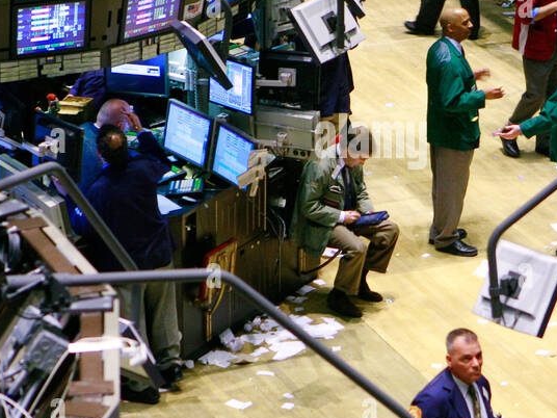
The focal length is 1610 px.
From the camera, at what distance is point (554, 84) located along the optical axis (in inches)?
593

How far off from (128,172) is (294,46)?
7.45 ft

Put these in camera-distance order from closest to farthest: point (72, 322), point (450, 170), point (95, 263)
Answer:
point (72, 322) < point (95, 263) < point (450, 170)

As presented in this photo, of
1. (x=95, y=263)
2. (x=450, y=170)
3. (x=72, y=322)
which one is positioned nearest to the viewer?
(x=72, y=322)

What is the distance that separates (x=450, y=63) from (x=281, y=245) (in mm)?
1962

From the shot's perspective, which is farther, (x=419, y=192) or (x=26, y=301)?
(x=419, y=192)

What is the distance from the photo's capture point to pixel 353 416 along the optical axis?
434 inches

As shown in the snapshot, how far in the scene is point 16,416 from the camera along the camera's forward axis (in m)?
6.08

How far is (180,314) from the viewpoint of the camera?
11553 mm

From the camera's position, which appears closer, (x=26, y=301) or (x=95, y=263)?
(x=26, y=301)

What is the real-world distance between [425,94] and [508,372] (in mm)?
5182

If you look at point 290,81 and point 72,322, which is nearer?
point 72,322

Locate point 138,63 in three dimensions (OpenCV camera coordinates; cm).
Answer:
(-115, -119, 1329)

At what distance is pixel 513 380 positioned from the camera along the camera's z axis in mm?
11321

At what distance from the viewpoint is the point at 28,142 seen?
40.9 feet

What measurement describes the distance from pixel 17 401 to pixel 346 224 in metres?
6.35

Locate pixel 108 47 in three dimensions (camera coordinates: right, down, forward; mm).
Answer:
(-1261, -1202, 12025)

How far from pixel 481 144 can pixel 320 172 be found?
3.76 meters

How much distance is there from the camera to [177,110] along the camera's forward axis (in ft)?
38.9

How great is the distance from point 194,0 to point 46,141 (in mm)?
1780

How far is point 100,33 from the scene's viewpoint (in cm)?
1192

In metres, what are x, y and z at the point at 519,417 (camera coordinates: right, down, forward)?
(1.64, 1.42, 10.90)

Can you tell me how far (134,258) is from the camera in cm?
1087
